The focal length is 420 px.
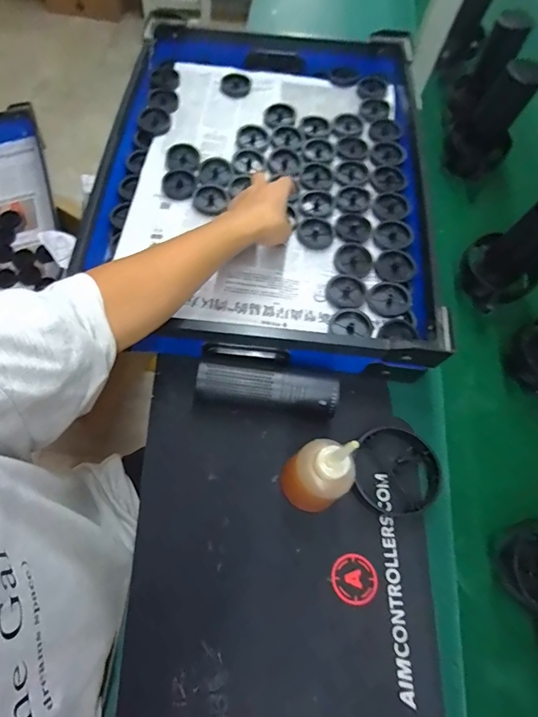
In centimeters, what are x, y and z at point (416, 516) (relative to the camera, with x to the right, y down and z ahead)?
(15.9, 17.4, 47.2)

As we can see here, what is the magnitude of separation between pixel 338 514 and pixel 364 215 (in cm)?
42.4

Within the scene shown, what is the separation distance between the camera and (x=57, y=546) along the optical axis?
31.6cm

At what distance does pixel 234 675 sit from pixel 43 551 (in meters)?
0.24

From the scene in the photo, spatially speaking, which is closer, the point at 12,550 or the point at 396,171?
the point at 12,550

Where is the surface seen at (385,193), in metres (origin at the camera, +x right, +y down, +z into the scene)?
(0.175, -0.250, 0.664)

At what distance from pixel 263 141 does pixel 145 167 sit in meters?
0.20

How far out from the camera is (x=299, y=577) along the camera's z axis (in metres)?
0.44

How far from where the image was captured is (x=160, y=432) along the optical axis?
49.3 cm

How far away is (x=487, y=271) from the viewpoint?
61.5cm

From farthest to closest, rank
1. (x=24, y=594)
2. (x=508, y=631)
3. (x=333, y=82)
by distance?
(x=333, y=82) → (x=508, y=631) → (x=24, y=594)

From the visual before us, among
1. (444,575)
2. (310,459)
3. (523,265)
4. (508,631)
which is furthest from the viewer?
(523,265)

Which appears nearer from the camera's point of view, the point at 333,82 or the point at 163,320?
the point at 163,320

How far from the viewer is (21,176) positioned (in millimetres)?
1191

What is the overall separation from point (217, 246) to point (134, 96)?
0.45 metres

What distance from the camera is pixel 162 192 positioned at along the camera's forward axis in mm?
629

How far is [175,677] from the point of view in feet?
1.27

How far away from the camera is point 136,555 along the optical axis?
0.43m

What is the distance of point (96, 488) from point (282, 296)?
380 mm

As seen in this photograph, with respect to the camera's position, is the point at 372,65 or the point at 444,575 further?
the point at 372,65

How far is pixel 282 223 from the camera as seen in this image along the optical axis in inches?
19.68

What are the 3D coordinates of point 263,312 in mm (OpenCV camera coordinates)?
(-9, -59, 544)

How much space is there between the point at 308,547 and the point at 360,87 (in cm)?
77.4
